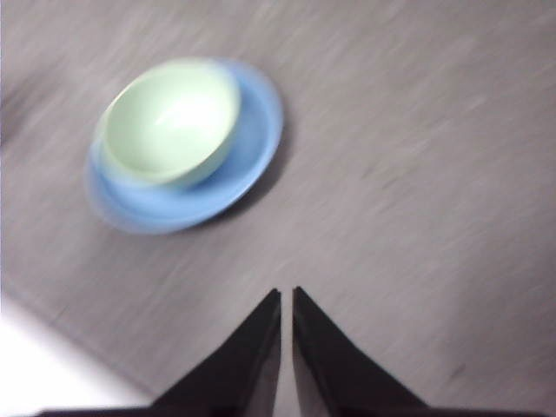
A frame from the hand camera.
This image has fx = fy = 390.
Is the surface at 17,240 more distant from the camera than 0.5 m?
No
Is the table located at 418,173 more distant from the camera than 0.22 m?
Yes
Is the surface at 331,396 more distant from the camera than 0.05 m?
Yes
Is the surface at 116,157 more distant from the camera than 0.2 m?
Yes
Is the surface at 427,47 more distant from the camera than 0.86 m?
No
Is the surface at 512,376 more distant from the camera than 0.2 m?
Yes
